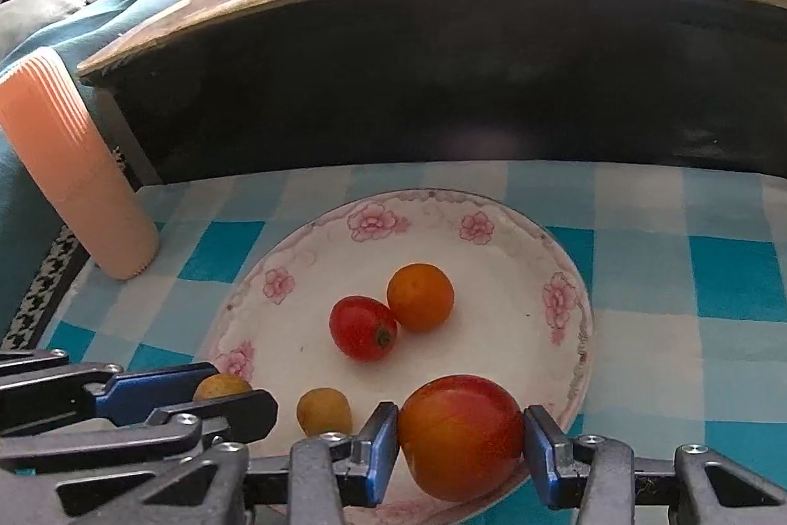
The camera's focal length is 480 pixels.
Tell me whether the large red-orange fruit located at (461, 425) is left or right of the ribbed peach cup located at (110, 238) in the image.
right
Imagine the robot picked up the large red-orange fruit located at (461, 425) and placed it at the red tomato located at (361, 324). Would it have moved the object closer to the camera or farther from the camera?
farther
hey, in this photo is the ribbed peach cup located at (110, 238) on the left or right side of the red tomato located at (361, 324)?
left
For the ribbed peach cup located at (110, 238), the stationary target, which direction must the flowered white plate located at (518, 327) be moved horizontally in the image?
left
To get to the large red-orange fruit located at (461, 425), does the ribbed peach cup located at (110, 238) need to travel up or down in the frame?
down
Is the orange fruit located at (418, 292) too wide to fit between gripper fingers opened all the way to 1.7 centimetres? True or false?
true
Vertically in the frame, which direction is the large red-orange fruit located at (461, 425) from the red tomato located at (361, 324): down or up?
down
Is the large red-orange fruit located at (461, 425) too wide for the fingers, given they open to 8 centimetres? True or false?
false
